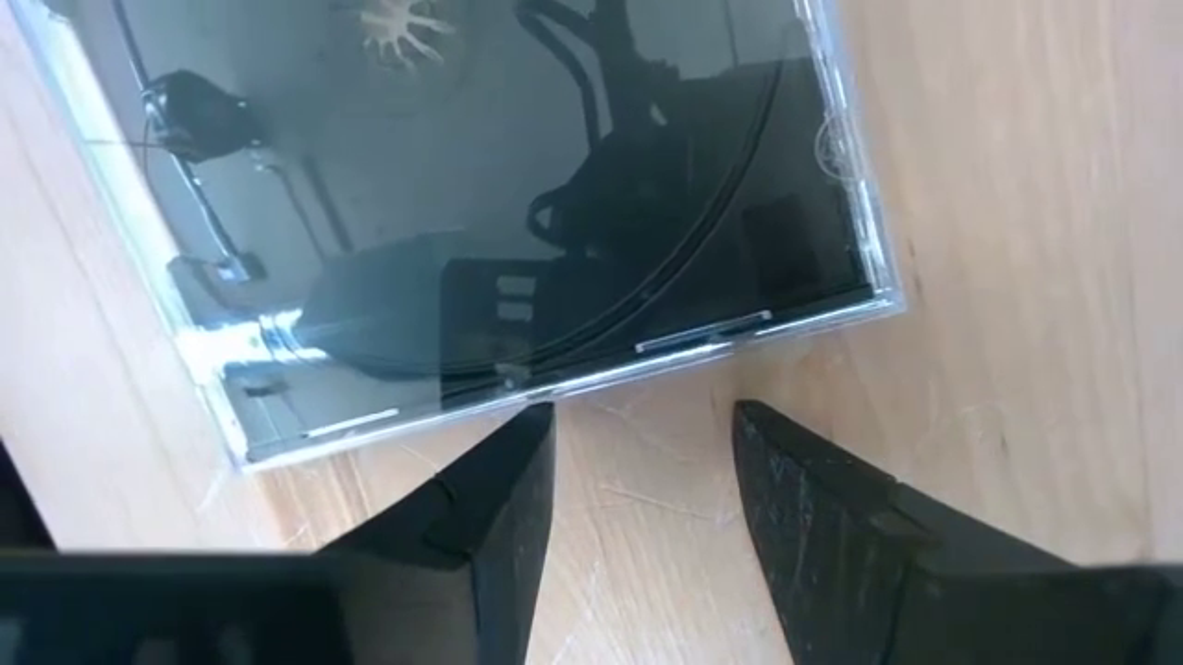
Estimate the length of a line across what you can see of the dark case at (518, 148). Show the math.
Actual span: about 13.1 cm
Endpoints: (124, 238), (847, 74)
Apparent span = sqrt((847 - 124)^2 + (238 - 74)^2) = 741 px
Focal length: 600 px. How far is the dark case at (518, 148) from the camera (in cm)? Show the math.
Depth = focal length * actual span / apparent span = 600 * 13.1 / 741 = 10.6 cm
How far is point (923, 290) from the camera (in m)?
0.097
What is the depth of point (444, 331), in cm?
11.1
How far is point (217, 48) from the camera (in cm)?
10.2
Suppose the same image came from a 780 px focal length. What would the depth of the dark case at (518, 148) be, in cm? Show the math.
Depth = focal length * actual span / apparent span = 780 * 13.1 / 741 = 13.8 cm
